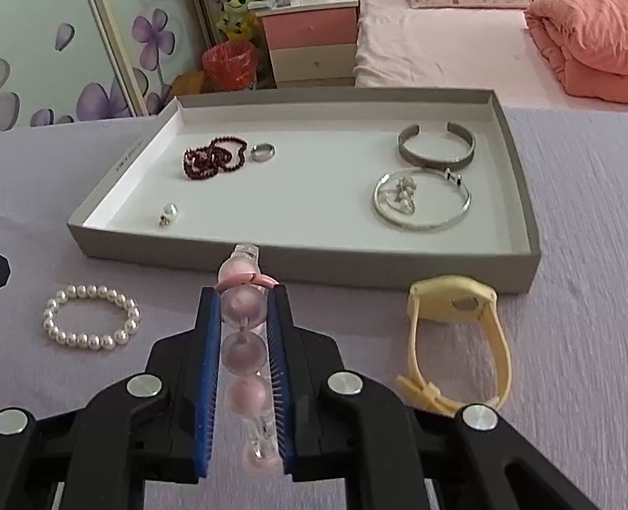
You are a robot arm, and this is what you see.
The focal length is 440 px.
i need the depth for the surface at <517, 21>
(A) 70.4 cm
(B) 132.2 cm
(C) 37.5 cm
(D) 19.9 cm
(B) 132.2 cm
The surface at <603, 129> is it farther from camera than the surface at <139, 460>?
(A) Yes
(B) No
(A) Yes
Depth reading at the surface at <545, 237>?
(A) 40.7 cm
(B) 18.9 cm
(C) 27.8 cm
(C) 27.8 cm
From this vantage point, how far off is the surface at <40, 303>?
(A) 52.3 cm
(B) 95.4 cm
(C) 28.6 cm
(C) 28.6 cm
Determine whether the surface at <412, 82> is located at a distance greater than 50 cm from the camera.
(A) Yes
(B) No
(A) Yes
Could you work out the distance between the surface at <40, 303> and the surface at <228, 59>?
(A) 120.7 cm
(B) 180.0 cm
(B) 180.0 cm
